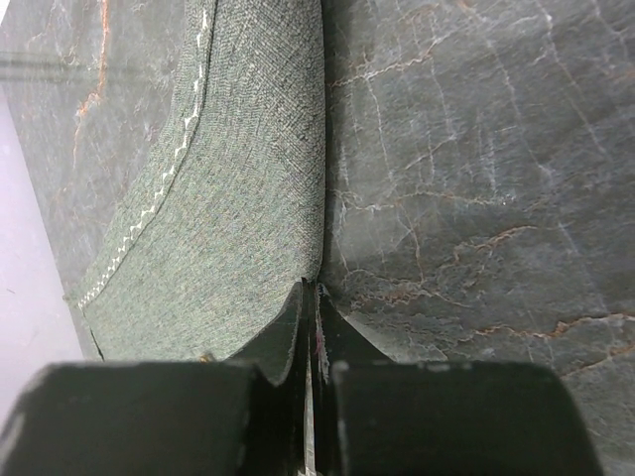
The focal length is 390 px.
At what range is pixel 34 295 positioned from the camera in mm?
536

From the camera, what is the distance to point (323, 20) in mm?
123

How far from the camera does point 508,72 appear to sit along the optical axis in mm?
90

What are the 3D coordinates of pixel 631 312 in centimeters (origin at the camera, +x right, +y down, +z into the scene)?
(7.0, 1.6, 8.5)

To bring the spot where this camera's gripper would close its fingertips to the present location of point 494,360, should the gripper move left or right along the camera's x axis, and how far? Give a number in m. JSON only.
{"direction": "right", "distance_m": 0.053}

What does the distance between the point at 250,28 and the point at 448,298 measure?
111 millimetres

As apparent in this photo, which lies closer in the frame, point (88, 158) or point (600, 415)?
point (600, 415)

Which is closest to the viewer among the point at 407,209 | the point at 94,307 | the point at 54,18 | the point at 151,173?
the point at 407,209

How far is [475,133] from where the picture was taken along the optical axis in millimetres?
99

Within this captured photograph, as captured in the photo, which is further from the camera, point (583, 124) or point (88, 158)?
point (88, 158)

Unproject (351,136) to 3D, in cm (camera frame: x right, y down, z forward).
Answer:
(1.2, -3.3, 12.6)

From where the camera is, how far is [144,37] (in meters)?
0.202

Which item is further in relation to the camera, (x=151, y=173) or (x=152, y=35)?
(x=151, y=173)

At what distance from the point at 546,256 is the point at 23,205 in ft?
2.060

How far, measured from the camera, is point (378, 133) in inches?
4.68

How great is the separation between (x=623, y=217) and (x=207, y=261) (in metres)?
0.177

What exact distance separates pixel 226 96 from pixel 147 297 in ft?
0.603

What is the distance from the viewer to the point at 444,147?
0.105 metres

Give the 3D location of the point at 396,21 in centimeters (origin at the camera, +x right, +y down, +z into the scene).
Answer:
(2.2, -6.0, 10.6)

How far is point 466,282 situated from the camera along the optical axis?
110mm

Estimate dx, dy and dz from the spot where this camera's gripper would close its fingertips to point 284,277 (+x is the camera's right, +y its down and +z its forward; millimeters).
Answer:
(-11, -5, 15)

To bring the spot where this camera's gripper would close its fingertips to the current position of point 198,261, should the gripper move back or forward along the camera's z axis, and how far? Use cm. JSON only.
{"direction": "forward", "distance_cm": 6.5}

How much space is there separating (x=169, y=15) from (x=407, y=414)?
0.679ft

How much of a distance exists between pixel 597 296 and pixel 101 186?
318mm

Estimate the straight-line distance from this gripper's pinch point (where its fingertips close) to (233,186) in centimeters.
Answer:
6.0

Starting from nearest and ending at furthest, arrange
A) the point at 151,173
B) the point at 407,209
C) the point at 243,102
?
the point at 407,209
the point at 243,102
the point at 151,173

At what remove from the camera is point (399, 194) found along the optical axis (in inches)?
4.69
